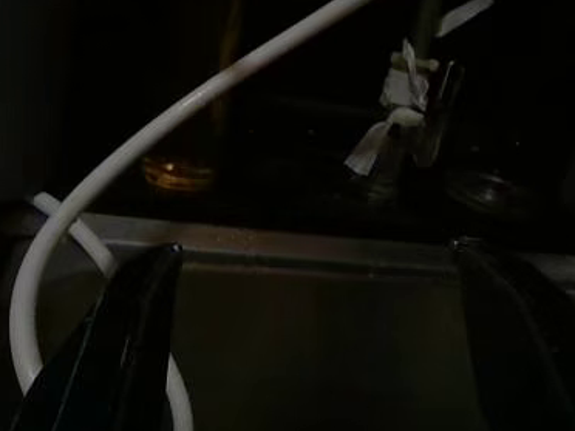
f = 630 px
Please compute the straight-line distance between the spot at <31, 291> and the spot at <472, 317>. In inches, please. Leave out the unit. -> 8.5
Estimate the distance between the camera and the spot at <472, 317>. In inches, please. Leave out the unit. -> 4.1
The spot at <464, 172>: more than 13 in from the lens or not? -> yes
